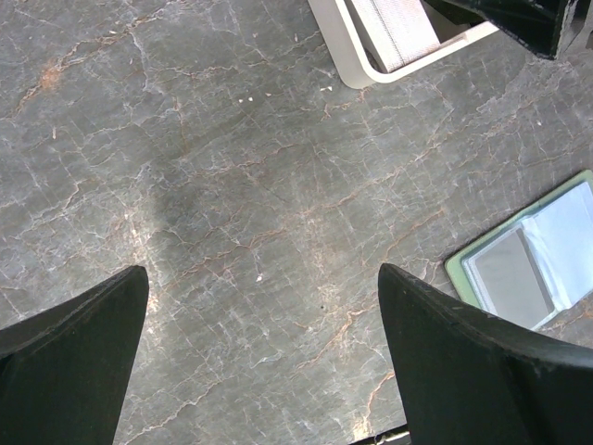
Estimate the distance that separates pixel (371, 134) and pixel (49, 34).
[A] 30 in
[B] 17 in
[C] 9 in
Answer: C
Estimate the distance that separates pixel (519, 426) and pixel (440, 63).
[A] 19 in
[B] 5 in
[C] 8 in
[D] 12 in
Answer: D
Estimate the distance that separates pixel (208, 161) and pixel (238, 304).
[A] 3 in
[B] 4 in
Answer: B
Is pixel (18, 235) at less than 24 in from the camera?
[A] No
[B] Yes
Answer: B
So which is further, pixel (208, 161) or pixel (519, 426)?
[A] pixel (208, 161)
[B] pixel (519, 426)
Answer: A
